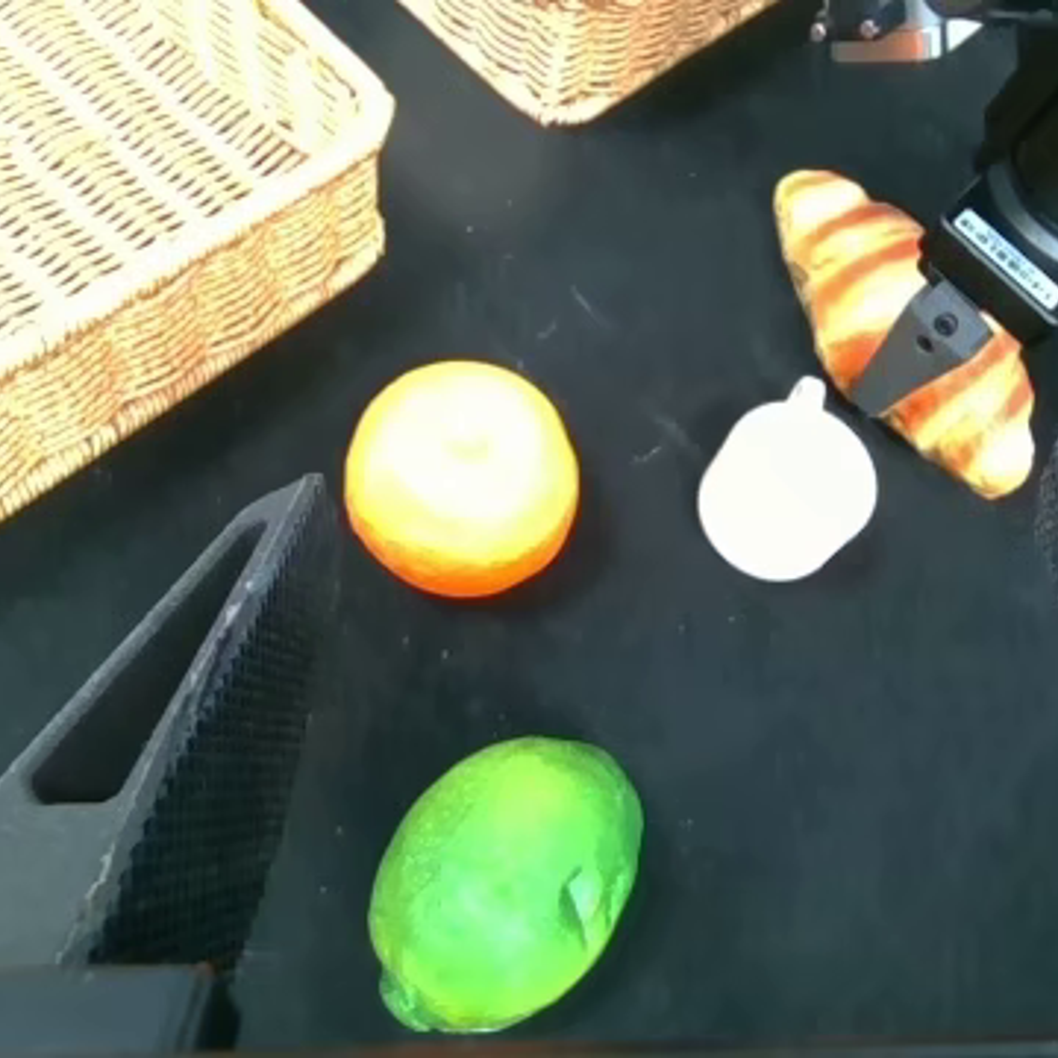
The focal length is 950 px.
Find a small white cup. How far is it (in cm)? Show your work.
Position in the image: (789, 486)
Opposite edges: (709, 540), (858, 440)
Span in pixels = sqrt((858 - 709)**2 + (540 - 440)**2) = 179 px
Real span ~ 6.2 cm
Distance from the camera = focal length * real span / span in pixels = 950 * 6.2 / 179 = 32.9 cm
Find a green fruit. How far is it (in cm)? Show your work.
Position in the image: (506, 865)
Opposite edges: (377, 884), (630, 884)
Span in pixels = 630 - 377 = 253 px
Real span ~ 6.5 cm
Distance from the camera = focal length * real span / span in pixels = 950 * 6.5 / 253 = 24.4 cm
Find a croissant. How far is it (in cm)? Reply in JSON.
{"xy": [847, 236], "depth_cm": 37.8}
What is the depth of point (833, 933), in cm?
29.5
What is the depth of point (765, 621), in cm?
33.8
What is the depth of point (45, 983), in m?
0.062
